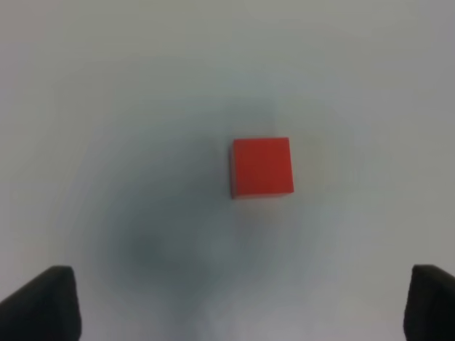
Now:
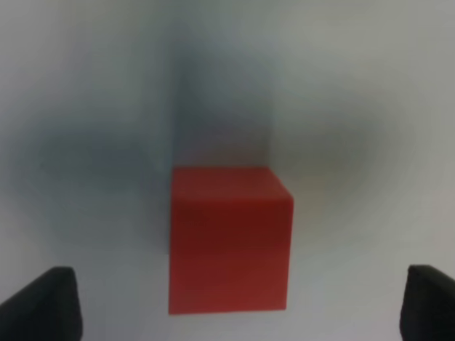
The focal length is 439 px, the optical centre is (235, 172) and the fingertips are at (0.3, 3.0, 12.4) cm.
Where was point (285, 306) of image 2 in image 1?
[293, 189]
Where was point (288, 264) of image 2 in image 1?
[290, 168]
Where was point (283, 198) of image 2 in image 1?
[283, 137]
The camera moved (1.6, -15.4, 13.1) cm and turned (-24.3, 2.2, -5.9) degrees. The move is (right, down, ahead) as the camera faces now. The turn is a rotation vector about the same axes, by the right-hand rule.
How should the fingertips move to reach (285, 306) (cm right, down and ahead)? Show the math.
Match in image 1: (293, 189)
Lens distortion: small
Without the rotation = (293, 189) rotated by (24.3, -2.2, 5.9) degrees = (287, 0)
Disparity in y = 0 − 306 = -306 px
Pixels from centre = 0 − 172 = -172 px
Depth = (focal length × move down − pixels from centre × move ahead) / disparity = (439 × (-15.4) − (-172) × 13.1) / (-306) = (-6760.6 − (-2253.2)) / (-306) = -4507.4 / (-306) = 14.7 cm
Right of the camera = (x − centre x) × depth / focal length = (285 − 235) × 14.7 / 439 = 1.7 cm
Down from the camera = (y − centre y) × depth / focal length = (306 − 172) × 14.7 / 439 = 4.5 cm
Offset = (right, down, depth) − fingertips = (1.7, 4.5, 14.7) − (0.3, 3.0, 12.4) = (1.4, 1.5, 2.3) cm
If I closed now, would that point be between the fingertips? no
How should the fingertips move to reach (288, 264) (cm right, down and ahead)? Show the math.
Match in image 1: (290, 168)
Lens distortion: small
Without the rotation = (290, 168) rotated by (24.3, -2.2, 5.9) degrees = (288, -25)
Disparity in y = -25 − 264 = -289 px
Pixels from centre = -25 − 172 = -197 px
Depth = (focal length × move down − pixels from centre × move ahead) / disparity = (439 × (-15.4) − (-197) × 13.1) / (-289) = (-6760.6 − (-2580.7)) / (-289) = -4179.9 / (-289) = 14.5 cm
Right of the camera = (x − centre x) × depth / focal length = (288 − 235) × 14.5 / 439 = 1.8 cm
Down from the camera = (y − centre y) × depth / focal length = (264 − 172) × 14.5 / 439 = 3.0 cm
Offset = (right, down, depth) − fingertips = (1.8, 3.0, 14.5) − (0.3, 3.0, 12.4) = (1.5, 0.0, 2.1) cm
If I closed now, would that point be between the fingertips? no
